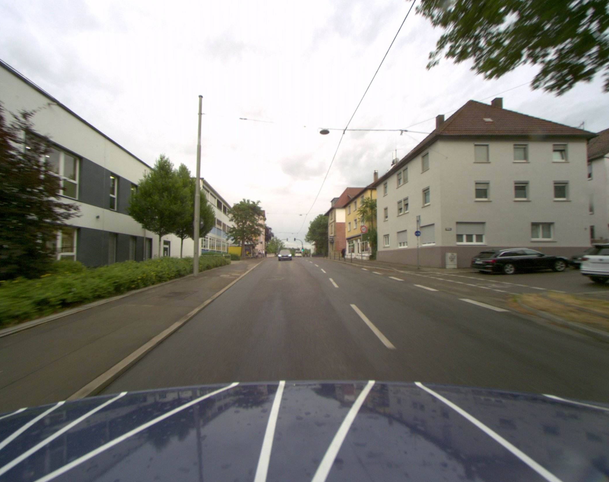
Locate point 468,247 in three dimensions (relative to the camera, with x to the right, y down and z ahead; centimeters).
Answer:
(1145, 52, 1971)

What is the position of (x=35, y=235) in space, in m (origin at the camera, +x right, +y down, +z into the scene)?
(-7.51, -0.14, 6.76)

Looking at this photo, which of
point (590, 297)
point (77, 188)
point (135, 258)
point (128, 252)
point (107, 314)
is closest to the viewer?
point (107, 314)

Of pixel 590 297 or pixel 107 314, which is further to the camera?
pixel 590 297

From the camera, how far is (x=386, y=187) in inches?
1205

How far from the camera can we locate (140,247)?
816 inches

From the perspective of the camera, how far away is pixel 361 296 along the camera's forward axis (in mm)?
8765

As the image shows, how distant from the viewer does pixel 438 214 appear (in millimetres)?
20316

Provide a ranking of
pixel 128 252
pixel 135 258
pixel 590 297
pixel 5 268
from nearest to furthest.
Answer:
pixel 5 268, pixel 590 297, pixel 128 252, pixel 135 258

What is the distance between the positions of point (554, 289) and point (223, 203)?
4394cm

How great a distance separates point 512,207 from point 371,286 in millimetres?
15599

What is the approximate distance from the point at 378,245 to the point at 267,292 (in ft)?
80.9

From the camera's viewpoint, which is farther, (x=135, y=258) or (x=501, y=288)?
(x=135, y=258)

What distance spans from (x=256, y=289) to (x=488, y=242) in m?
18.0

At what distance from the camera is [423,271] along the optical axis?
60.2 ft

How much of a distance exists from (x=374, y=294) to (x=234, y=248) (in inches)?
1783

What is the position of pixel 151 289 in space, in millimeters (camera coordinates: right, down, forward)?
(-5659, 1794, 9203)

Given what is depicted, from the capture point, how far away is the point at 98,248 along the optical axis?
15763 mm

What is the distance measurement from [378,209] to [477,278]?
60.8 feet

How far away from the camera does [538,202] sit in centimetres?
2054

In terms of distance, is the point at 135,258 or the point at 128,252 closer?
the point at 128,252

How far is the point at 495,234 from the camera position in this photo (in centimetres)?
2014

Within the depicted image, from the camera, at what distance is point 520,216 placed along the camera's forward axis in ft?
66.7
